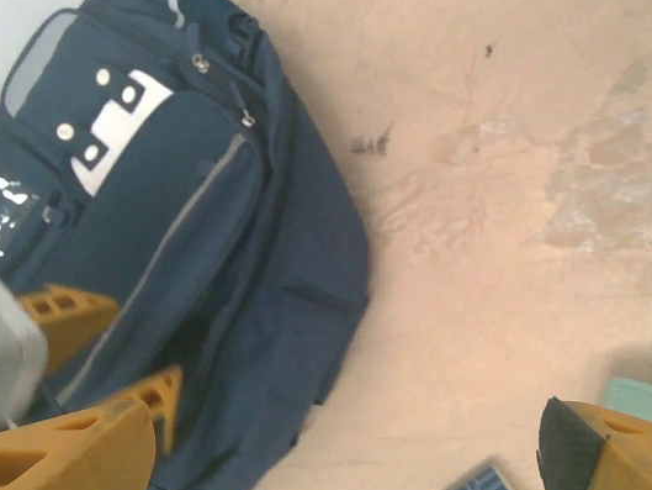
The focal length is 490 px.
How far into the scene is the point at (412, 11), counting from the camera?
352 mm

What's the range from the camera to the point at (583, 132)?
275 mm

I'd like the distance from the camera to the point at (31, 122).
454 mm

Q: distance between the point at (377, 391) and the point at (412, 11)?
269 mm

Find the depth of the point at (377, 391).
302 mm

